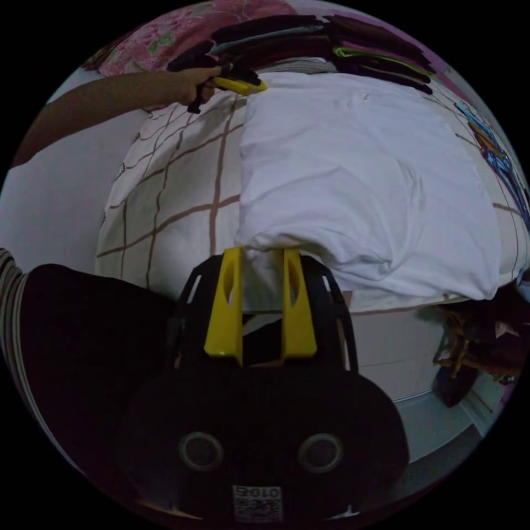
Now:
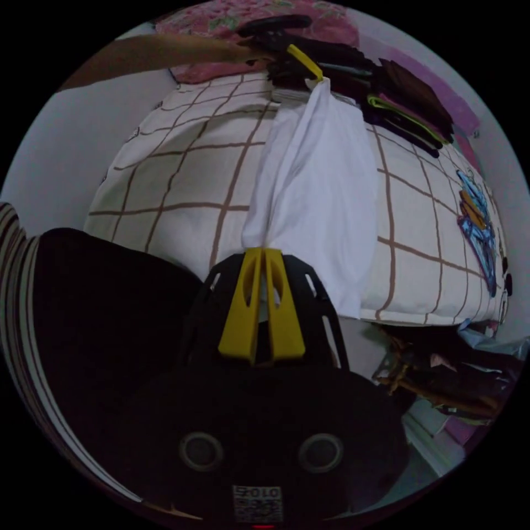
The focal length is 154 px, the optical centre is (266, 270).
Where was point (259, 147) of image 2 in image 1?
[237, 130]
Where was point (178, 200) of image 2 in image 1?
[167, 216]
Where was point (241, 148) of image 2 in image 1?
[220, 139]
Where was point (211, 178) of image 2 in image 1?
[195, 181]
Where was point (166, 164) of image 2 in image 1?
[152, 186]
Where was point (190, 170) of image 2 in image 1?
[174, 182]
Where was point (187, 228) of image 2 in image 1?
[180, 242]
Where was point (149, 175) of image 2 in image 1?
[140, 203]
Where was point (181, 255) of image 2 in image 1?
[180, 275]
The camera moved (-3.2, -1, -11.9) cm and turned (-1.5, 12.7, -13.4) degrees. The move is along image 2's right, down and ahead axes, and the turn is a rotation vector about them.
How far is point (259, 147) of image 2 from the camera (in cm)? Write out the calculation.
In image 1: (237, 130)
Lens distortion: too large to triangulate
Depth by eye ~ 42.9 cm
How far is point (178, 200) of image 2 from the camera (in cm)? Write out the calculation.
In image 1: (167, 216)
Lens distortion: too large to triangulate
Depth by eye ~ 43.3 cm
